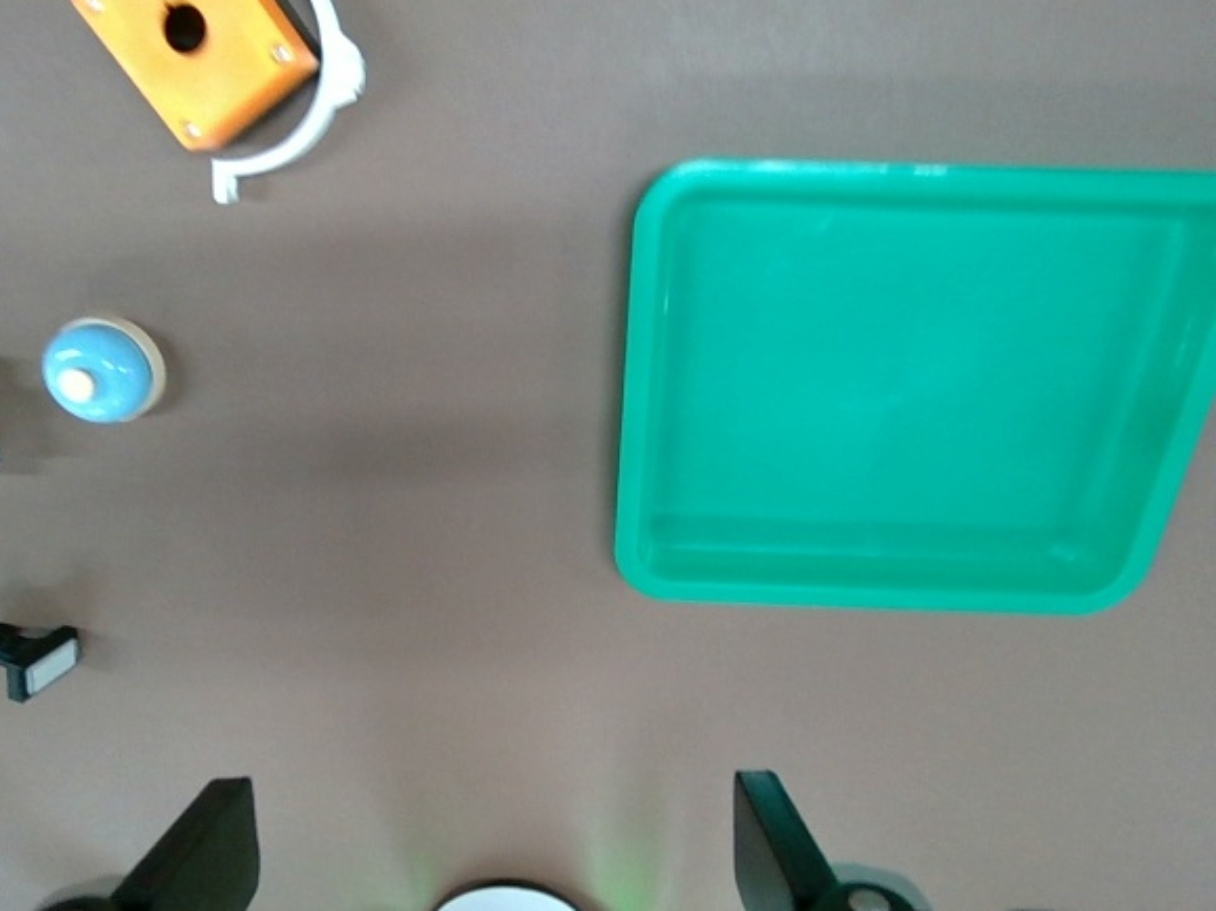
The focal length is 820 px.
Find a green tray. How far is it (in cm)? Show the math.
Position in the image: (918, 385)
Edge pixels: (911, 608), (924, 165)
Size in pixels = sqrt((924 - 911)^2 + (608 - 165)^2) = 443 px
Real size: about 26.6 cm
Distance = focal length * real size / size in pixels = 820 * 26.6 / 443 = 49.2 cm
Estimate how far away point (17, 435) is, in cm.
52.2
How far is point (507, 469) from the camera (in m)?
0.52
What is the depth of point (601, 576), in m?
0.55
